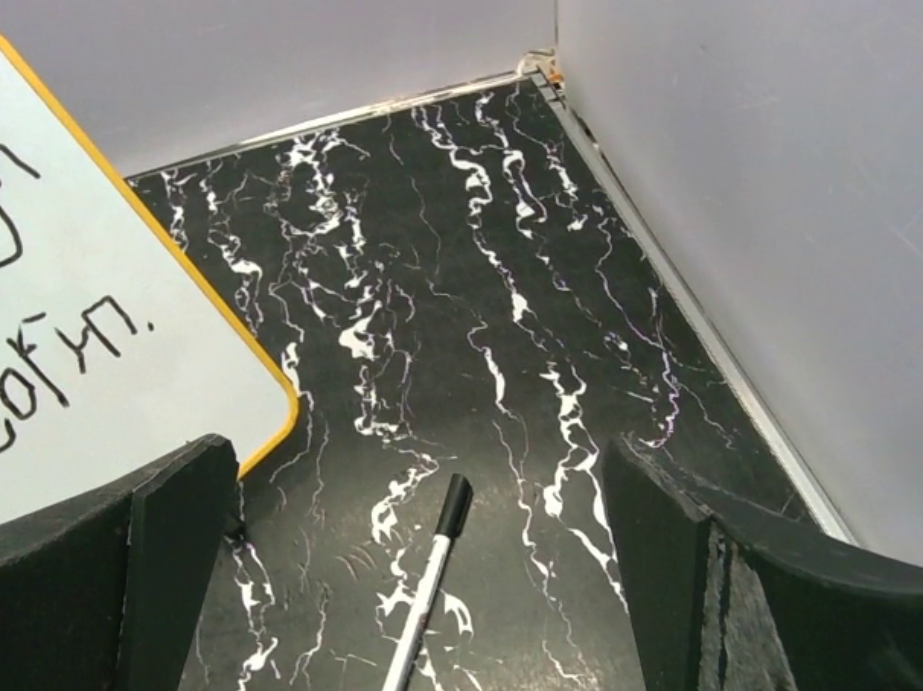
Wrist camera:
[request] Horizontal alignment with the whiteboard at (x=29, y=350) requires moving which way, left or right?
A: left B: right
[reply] A
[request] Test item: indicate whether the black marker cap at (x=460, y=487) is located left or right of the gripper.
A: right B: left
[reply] A
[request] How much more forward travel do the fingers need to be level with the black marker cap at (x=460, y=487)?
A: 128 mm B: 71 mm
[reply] A
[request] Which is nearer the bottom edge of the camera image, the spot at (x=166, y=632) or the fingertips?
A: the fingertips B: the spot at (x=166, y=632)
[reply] B
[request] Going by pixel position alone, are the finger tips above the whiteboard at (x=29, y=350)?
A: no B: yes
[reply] A
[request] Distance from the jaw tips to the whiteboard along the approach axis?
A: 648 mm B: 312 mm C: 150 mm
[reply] C
